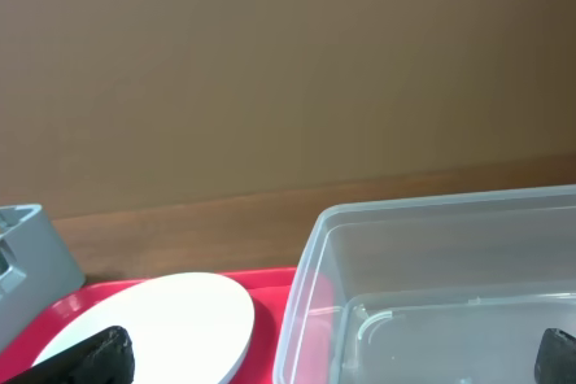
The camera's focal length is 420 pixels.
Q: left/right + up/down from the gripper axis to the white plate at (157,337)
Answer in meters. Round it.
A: Left: 0.16 meters, down: 0.20 meters.
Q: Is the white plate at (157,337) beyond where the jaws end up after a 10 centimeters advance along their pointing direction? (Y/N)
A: Y.
